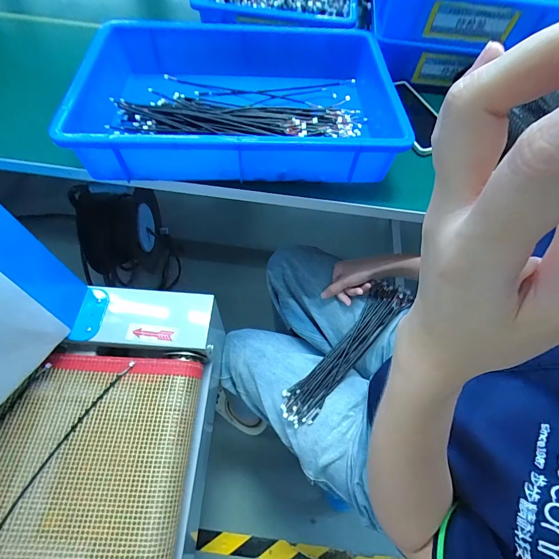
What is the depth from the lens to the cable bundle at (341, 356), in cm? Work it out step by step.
Edge pixels: (402, 283), (287, 420)
True size across the line of sight ≈ 29.8 cm
Apparent size = √((402 − 287)² + (420 − 283)²) = 179 px
Focal length ≈ 310 px
Distance from the camera = focal length × true size ÷ apparent size = 310 × 29.8 ÷ 179 = 51.6 cm
